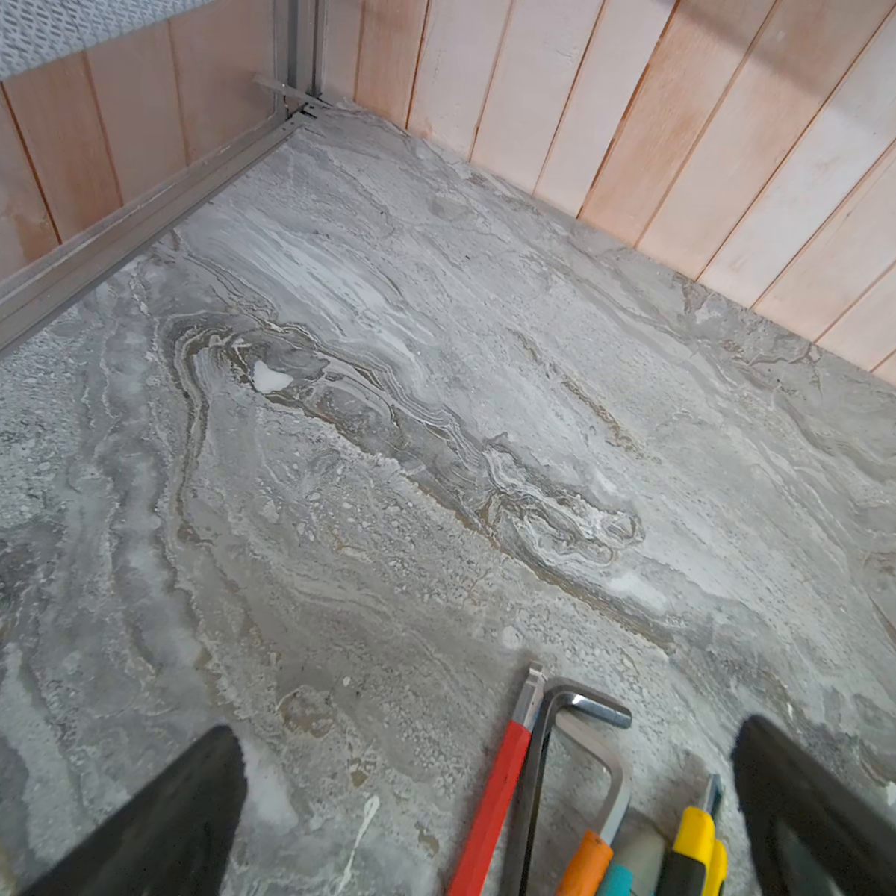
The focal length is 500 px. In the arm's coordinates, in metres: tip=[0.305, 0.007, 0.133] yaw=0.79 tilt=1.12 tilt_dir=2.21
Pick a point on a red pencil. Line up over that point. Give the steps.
Red pencil: at (502, 782)
Where the gripper would land: (383, 808)
Error right in the image ≈ 0.045 m
Error up in the image ≈ 0.008 m
Image right, in the arm's axes = (cos(yaw), sin(yaw)) = (cos(0.79), sin(0.79)) = (0.704, 0.710)
Image up, in the arm's axes = (-sin(yaw), cos(yaw)) = (-0.710, 0.704)
Move = error right × image right + error up × image up = 0.045 × (0.704, 0.710) + 0.008 × (-0.710, 0.704) = (0.026, 0.038) m
Goal = tip + move = (0.305, 0.007) + (0.026, 0.038) = (0.331, 0.045) m
Distance to move = √(0.026² + 0.038²) = 0.046 m
Lined up before moving (within 0.02 m)? 0.046 ≥ 0.02, so no
